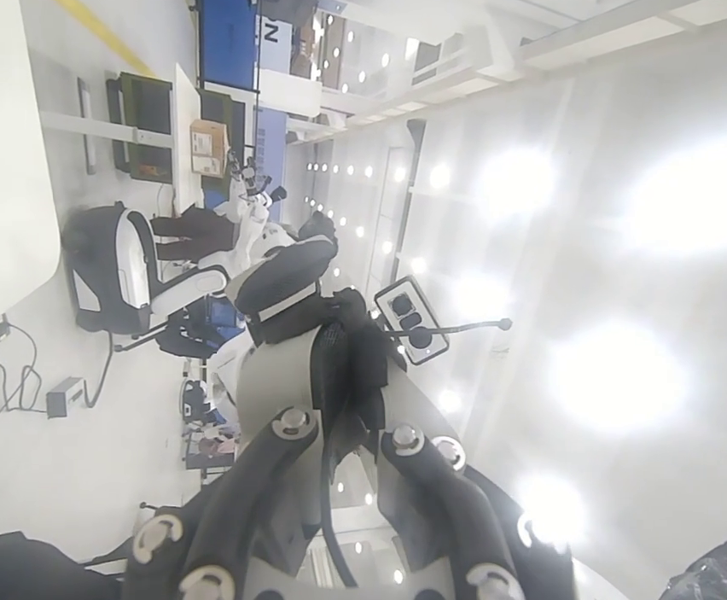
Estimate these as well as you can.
[request] Which of these two is further from the camera: the point at (x=576, y=235), the point at (x=105, y=177)?
[reply] point at (x=576, y=235)
[request] Check whether the distance from the camera to the point at (x=667, y=280) exceeds 700 centimeters. True or false?
[reply] false
[request] what depth is the point at (x=617, y=44) at
(Unit: cm) Just the number.
[reply] 445
[request] Between the point at (x=506, y=16) and the point at (x=617, y=44), how far is it? (Unit: cm) Just the number.
[reply] 138
[request] What depth does the camera see the point at (x=303, y=96) at? (Unit: cm) Just the number.
[reply] 587
[request] From the camera, how far is the point at (x=506, y=16)? (Unit: cm) Just the number.
[reply] 510
[request] Can you tell how far the point at (x=106, y=156) is from the camera? (Unit: cm) Just the number.
[reply] 240
[request] How far is the point at (x=106, y=156) to the point at (x=303, y=96)? (Unit: cm) Just the number.
[reply] 409
